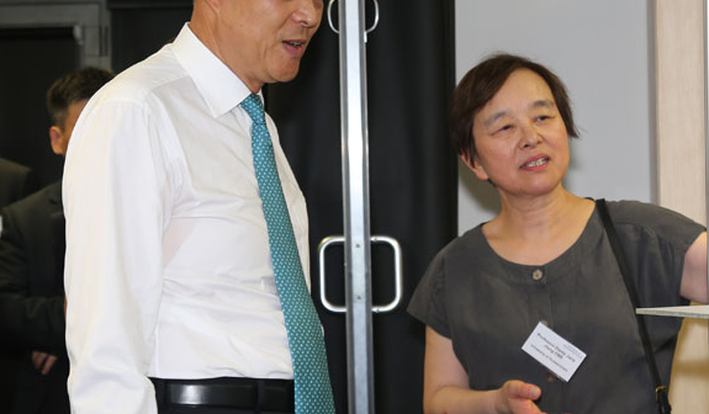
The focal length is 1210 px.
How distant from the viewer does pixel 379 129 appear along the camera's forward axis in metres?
3.20

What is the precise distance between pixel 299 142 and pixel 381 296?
46 centimetres

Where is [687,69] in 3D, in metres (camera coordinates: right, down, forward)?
(0.89, -0.37, 3.34)

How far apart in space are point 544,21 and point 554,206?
158 centimetres

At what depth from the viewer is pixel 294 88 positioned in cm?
317

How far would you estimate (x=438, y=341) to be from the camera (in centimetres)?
242

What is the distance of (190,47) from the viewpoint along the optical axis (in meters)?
1.87

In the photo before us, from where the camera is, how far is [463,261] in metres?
2.39

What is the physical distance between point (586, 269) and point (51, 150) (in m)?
3.32

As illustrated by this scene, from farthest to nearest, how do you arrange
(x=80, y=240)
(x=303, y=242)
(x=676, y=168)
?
(x=676, y=168), (x=303, y=242), (x=80, y=240)

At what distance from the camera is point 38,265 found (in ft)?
11.1

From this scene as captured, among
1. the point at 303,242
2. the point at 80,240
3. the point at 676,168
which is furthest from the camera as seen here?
the point at 676,168

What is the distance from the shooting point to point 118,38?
496 cm

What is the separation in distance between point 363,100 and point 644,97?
66.9 inches

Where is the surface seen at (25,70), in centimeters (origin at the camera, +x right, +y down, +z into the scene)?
(-139, -58, 505)

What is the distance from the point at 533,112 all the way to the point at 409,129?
882mm

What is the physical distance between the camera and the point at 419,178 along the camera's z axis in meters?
3.21

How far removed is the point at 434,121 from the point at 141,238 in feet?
5.42

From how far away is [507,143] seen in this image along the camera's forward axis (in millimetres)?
2335

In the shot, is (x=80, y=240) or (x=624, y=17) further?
(x=624, y=17)

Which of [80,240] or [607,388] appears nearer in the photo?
[80,240]

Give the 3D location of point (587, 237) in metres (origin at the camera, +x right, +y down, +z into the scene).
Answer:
(0.43, 0.06, 2.30)
